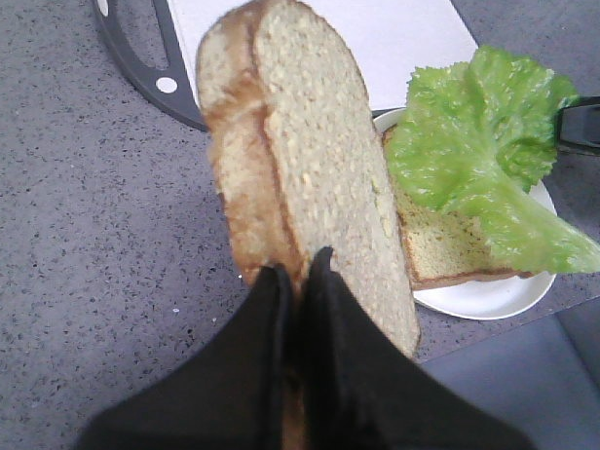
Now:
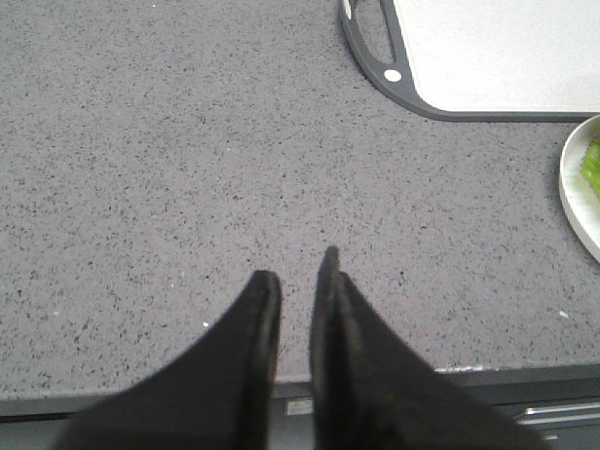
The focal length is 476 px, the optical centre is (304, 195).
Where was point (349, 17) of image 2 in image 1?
[105, 13]
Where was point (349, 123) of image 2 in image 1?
[118, 151]
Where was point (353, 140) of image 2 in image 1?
[124, 173]
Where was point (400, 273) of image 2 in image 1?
[188, 331]
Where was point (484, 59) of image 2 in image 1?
hidden
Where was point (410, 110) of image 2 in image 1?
[191, 126]
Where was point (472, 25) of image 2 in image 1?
hidden
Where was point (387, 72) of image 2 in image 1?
[159, 81]
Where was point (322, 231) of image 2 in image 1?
[92, 300]
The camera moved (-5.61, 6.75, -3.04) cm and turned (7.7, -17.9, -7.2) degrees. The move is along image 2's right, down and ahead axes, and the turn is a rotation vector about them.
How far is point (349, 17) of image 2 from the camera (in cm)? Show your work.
Match in image 1: (105, 13)
Lens distortion: small
Corrected for the turn = (105, 13) rotated by (-7.7, 17.9, 7.2) degrees = (286, 81)
Parallax in y = 81 - 17 = 64 px
Pixels from centre = 81 - 195 = -114 px
Depth = (focal length * move down - pixels from centre * move ahead) / parallax = (476 * 6.75 - (-114) * (-3.04)) / 64 = (3213 - 346.56) / 64 = 2866.44 / 64 = 44.8 cm
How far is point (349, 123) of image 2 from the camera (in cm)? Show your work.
Match in image 1: (118, 151)
Lens distortion: small
Corrected for the turn = (118, 151) rotated by (-7.7, 17.9, 7.2) degrees = (278, 204)
Parallax in y = 204 - 123 = 81 px
Pixels from centre = 204 - 195 = 9 px
Depth = (focal length * move down - pixels from centre * move ahead) / parallax = (476 * 6.75 - 9 * (-3.04)) / 81 = (3213 - (-27.36)) / 81 = 3240.36 / 81 = 40.0 cm
